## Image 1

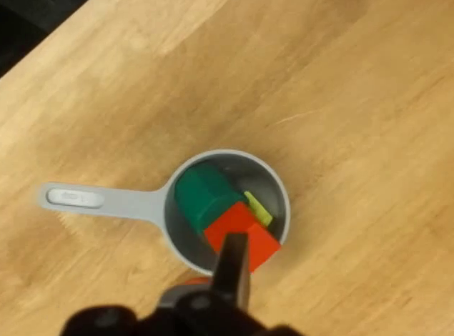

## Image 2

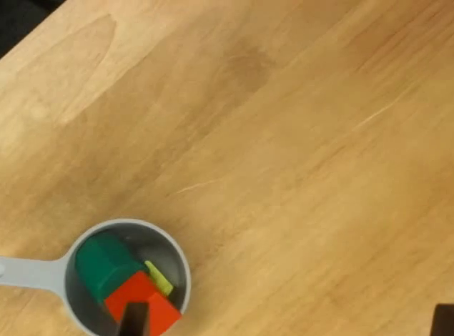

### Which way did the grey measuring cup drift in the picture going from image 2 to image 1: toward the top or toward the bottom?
Toward the top.

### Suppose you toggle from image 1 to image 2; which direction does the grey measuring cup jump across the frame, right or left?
Left.

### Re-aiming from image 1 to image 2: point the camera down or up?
Up.

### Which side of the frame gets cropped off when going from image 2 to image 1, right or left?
Right.

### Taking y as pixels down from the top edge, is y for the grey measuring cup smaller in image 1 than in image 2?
Yes.

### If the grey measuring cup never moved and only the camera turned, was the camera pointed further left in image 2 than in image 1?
No.

